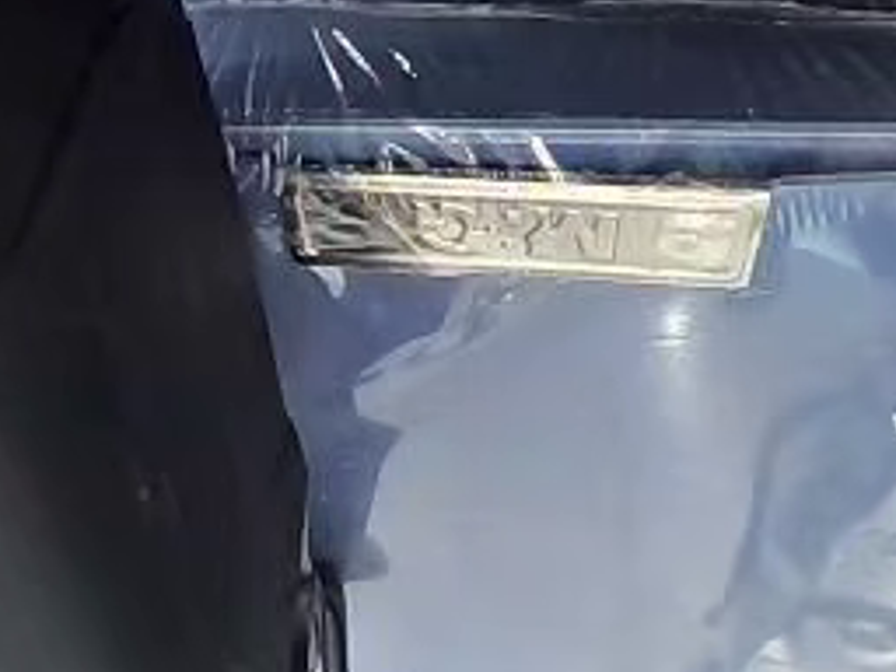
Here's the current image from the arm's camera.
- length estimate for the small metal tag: 4 cm
